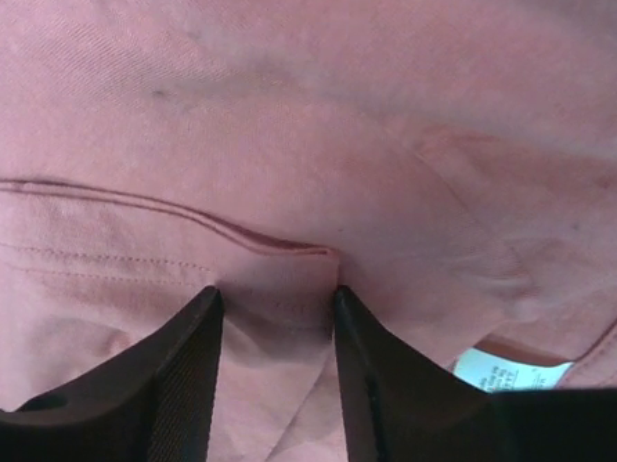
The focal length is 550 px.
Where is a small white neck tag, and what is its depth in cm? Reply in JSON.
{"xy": [489, 372], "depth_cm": 15.3}
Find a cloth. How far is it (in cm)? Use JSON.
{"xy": [451, 105], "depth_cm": 10.9}
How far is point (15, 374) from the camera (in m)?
0.186
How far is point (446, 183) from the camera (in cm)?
12.2
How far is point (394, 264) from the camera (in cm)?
14.0
